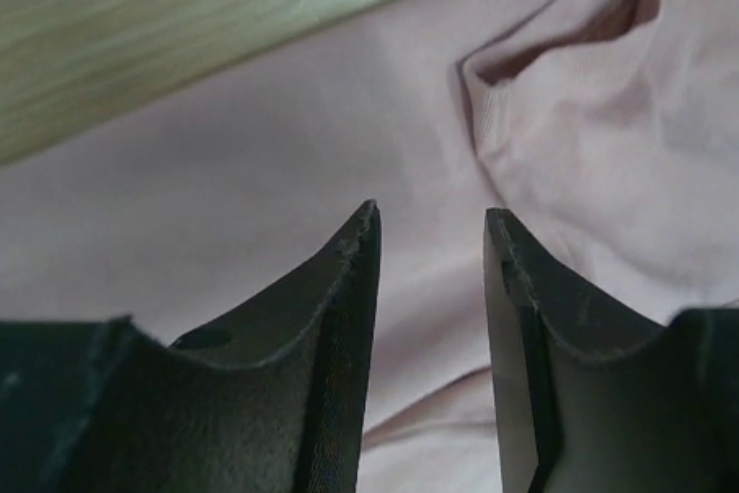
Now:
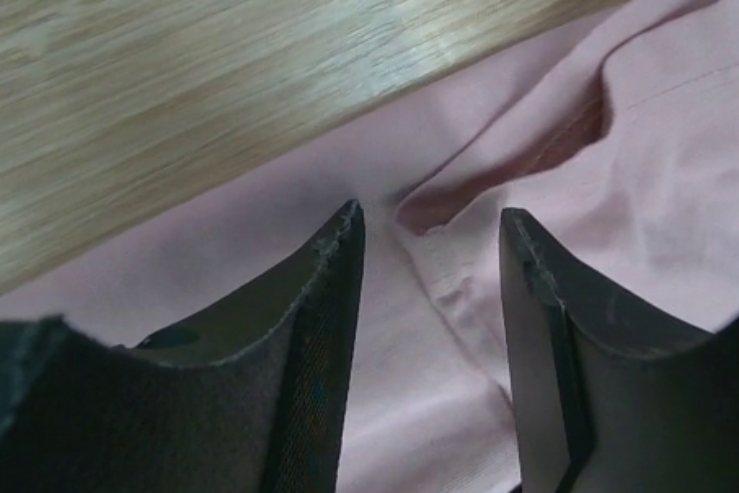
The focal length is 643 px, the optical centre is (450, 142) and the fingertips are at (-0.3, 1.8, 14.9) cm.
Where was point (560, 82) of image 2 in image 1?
out of view
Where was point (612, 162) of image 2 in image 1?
[643, 49]
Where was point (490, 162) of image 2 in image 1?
[543, 36]
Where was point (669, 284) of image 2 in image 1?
[677, 166]
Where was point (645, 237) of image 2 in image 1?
[661, 123]
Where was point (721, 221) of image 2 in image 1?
[724, 117]
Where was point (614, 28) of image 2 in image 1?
out of view
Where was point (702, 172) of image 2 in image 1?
[712, 71]
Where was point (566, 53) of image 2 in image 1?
out of view
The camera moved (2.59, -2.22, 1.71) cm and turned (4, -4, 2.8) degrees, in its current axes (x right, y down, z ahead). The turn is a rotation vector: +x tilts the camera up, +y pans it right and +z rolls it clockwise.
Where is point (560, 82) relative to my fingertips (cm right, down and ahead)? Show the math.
Match in image 1: out of view, so can't triangulate
Depth by eye ≈ 15.6 cm
Right of the camera = (x − centre x) × depth ÷ focal length = (560 − 450) × 15.6 ÷ 643 = 2.7 cm
Down from the camera = (y − centre y) × depth ÷ focal length = (82 − 142) × 15.6 ÷ 643 = -1.5 cm
Offset = (right, down, depth) − fingertips = (2.7, -1.5, 15.6) − (-0.3, 1.8, 14.9) = (3.0, -3.3, 0.7) cm
Between the fingers? no
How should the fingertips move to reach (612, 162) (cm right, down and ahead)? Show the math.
Match in image 1: (643, 49)
Lens distortion: small
Corrected for the turn = (643, 49) rotated by (-4, 4, -2.8) degrees = (687, 82)
Shift in y = 82 − 162 = -80 px
Pixels from centre = 82 − 142 = -60 px
Depth = (focal length × move down − pixels from centre × move ahead) ÷ shift = (643 × (-2.22) − (-60) × 1.71) ÷ (-80) = (-1427.46 − (-102.6)) ÷ (-80) = -1324.86 ÷ (-80) = 16.6 cm
Right of the camera = (x − centre x) × depth ÷ focal length = (612 − 450) × 16.6 ÷ 643 = 4.2 cm
Down from the camera = (y − centre y) × depth ÷ focal length = (162 − 142) × 16.6 ÷ 643 = 0.5 cm
Offset = (right, down, depth) − fingertips = (4.2, 0.5, 16.6) − (-0.3, 1.8, 14.9) = (4.5, -1.3, 1.7) cm
Between the fingers? no
